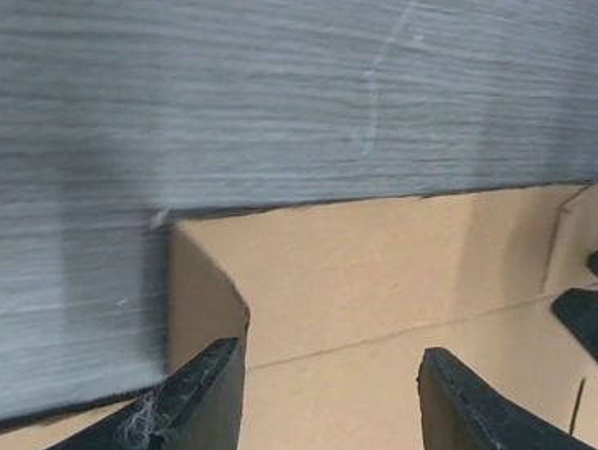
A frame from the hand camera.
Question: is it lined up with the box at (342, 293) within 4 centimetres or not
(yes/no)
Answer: No

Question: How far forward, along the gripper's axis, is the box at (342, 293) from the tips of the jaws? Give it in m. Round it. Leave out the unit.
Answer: 0.07

